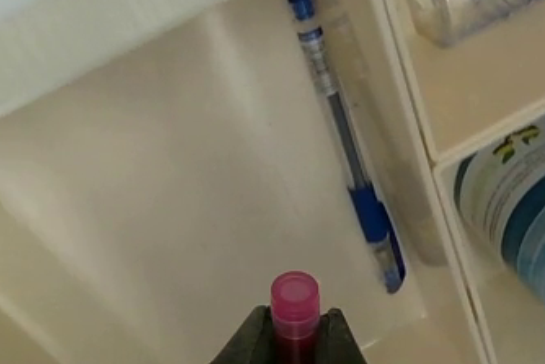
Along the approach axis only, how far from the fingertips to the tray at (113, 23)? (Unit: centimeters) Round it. Estimated 6 centimeters.
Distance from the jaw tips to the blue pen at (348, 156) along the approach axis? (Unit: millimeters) Something like 108 millimeters.
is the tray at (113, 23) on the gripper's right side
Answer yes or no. no
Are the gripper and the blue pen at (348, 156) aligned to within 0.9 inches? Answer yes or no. no
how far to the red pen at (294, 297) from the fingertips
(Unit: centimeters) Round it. About 2 centimeters straight-line.
